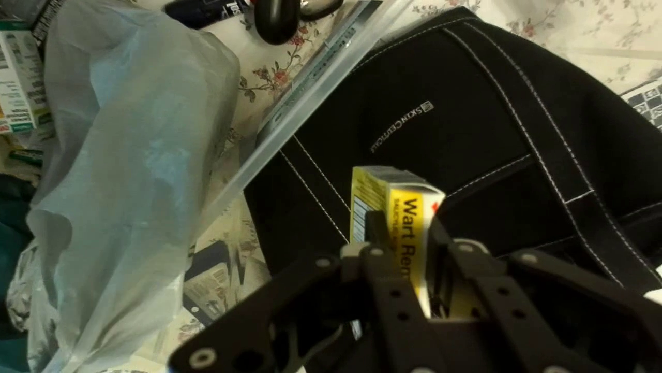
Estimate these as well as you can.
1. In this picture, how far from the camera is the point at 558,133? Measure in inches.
13.4 in, roughly.
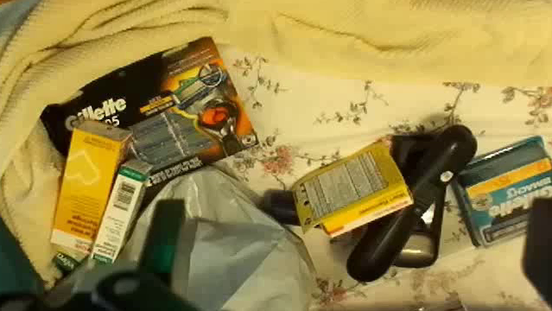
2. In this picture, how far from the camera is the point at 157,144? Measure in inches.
26.0 in, roughly.
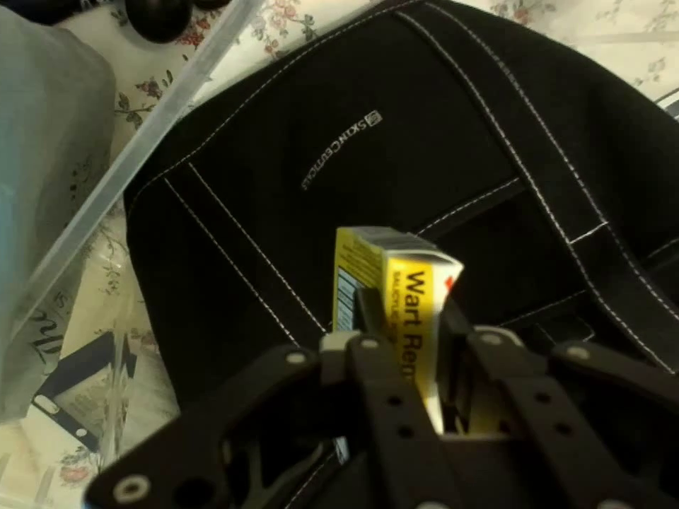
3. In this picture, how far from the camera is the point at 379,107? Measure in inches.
14.5 in, roughly.
